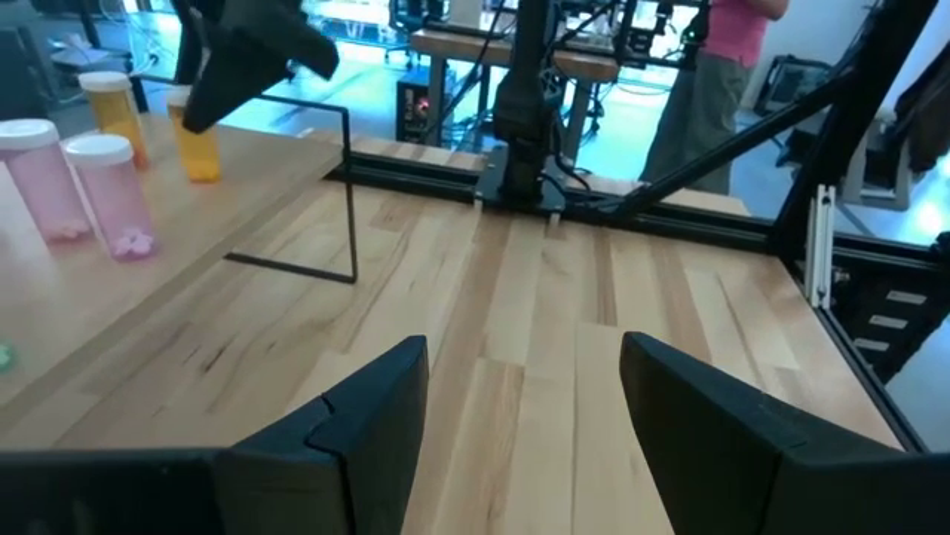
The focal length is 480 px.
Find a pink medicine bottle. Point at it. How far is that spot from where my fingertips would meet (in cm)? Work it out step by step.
Where the fingertips would meet: pixel (524, 356), depth ≈ 11.0 cm
Pink medicine bottle: pixel (100, 153), depth ≈ 22.7 cm
Ahead = object depth - fingertip depth = 22.7 - 11.0 = 11.7 cm
Right of the fingertips ≈ -19.1 cm
Down from the fingertips ≈ -7.5 cm
Total distance = √(ahead² + right² + down²) = √(11.7² + (-19.1)² + (-7.5)²) = 23.6 cm
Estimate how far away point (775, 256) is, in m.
0.652
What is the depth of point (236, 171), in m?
0.359
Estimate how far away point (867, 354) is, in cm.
69.1
